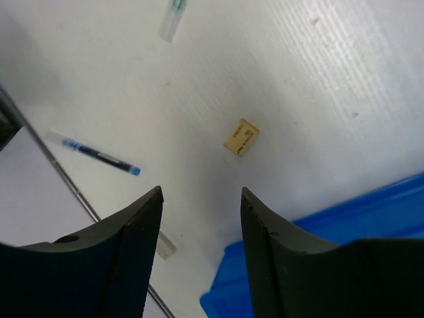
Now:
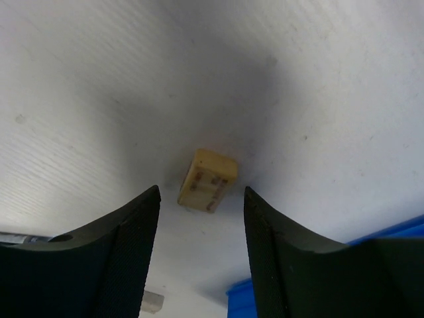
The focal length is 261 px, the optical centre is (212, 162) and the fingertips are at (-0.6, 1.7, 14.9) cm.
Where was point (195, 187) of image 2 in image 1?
[236, 134]
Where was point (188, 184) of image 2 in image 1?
[232, 134]
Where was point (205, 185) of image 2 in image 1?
[241, 134]
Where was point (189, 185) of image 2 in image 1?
[233, 134]
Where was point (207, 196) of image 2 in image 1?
[240, 142]
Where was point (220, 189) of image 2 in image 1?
[248, 138]
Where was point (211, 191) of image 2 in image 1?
[243, 138]
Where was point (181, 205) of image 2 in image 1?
[225, 146]
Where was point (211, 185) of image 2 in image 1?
[244, 135]
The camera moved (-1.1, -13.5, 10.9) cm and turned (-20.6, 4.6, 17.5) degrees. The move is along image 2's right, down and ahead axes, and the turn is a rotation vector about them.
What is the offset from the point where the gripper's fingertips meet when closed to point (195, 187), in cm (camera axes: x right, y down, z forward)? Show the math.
Match in image 1: (236, 134)
Lens distortion: small
Corrected for the turn = (236, 134) rotated by (20.6, -4.6, -17.5) degrees = (191, 29)
Parallax in y = 29 − 187 = -158 px
Pixels from centre = 29 − 162 = -133 px
Depth = (focal length × move down − pixels from centre × move ahead) / parallax = (261 × (-13.5) − (-133) × 10.9) / (-158) = (-3523.5 − (-1449.7)) / (-158) = -2073.8 / (-158) = 13.1 cm
Right of the camera = (x − centre x) × depth / focal length = (195 − 212) × 13.1 / 261 = -0.9 cm
Down from the camera = (y − centre y) × depth / focal length = (187 − 162) × 13.1 / 261 = 1.3 cm
Offset = (right, down, depth) − fingertips = (-0.9, 1.3, 13.1) − (-0.6, 1.7, 14.9) = (-0.3, -0.4, -1.8) cm
Is that point where the fingertips would close? maybe
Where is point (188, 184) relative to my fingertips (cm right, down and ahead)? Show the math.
Match in image 1: (232, 134)
Lens distortion: small
Corrected for the turn = (232, 134) rotated by (20.6, -4.6, -17.5) degrees = (186, 30)
Parallax in y = 30 − 184 = -154 px
Pixels from centre = 30 − 162 = -132 px
Depth = (focal length × move down − pixels from centre × move ahead) / parallax = (261 × (-13.5) − (-132) × 10.9) / (-154) = (-3523.5 − (-1438.8)) / (-154) = -2084.7 / (-154) = 13.5 cm
Right of the camera = (x − centre x) × depth / focal length = (188 − 212) × 13.5 / 261 = -1.2 cm
Down from the camera = (y − centre y) × depth / focal length = (184 − 162) × 13.5 / 261 = 1.1 cm
Offset = (right, down, depth) − fingertips = (-1.2, 1.1, 13.5) − (-0.6, 1.7, 14.9) = (-0.6, -0.6, -1.4) cm
Is that point where the fingertips would close? maybe
